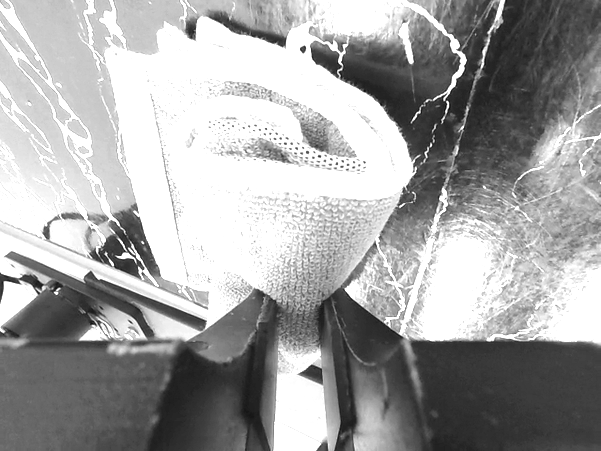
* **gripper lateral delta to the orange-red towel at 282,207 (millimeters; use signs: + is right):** -4
